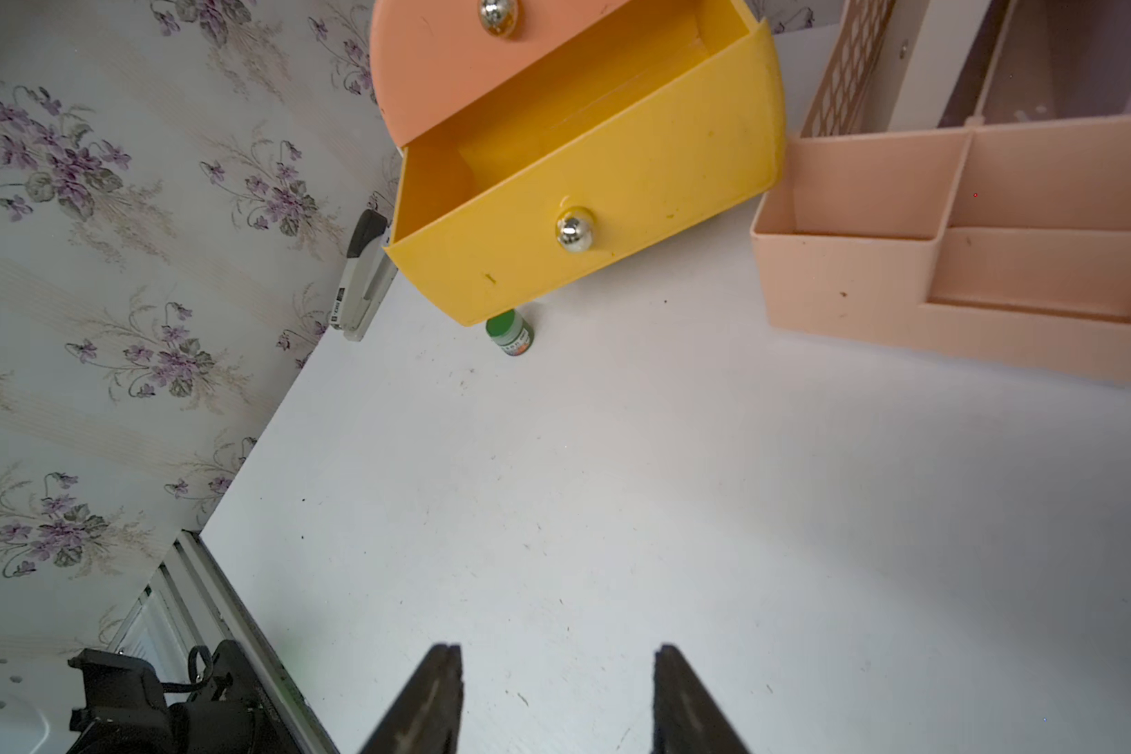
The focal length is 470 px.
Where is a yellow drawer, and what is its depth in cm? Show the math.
Pixel: (638, 126)
Edge pixels: (391, 239), (776, 57)
Size in the image = sqrt((776 - 391)**2 + (239 - 57)**2) = 426 px
Physical size ~ 22.3 cm
Depth = focal length * physical size / size in the image = 470 * 22.3 / 426 = 24.6 cm
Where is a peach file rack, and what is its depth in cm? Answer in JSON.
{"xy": [1011, 244], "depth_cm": 22.4}
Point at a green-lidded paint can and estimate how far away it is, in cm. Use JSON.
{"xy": [508, 330], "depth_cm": 41.2}
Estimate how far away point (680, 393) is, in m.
0.34
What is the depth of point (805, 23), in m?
0.46
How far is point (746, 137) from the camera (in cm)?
23.8
